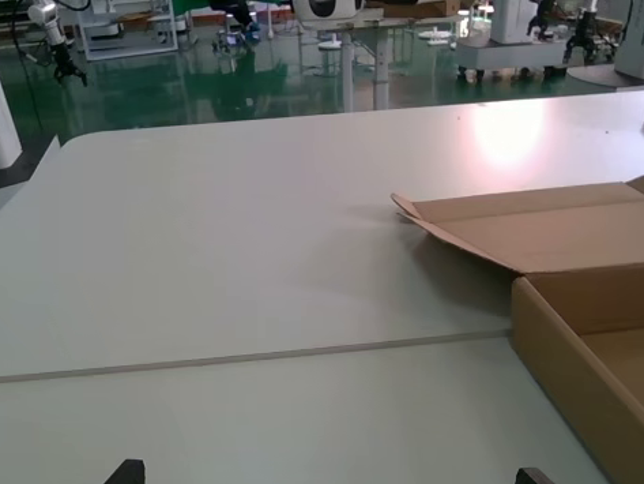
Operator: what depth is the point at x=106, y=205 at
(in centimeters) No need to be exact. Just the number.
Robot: 63
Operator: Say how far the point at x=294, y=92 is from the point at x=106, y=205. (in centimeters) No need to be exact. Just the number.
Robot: 341
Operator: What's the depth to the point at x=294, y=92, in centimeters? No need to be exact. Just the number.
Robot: 388
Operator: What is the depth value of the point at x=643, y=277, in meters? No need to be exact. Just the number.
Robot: 0.37
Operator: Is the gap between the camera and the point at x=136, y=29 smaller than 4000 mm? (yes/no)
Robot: No.
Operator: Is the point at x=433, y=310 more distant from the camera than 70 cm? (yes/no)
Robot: No.
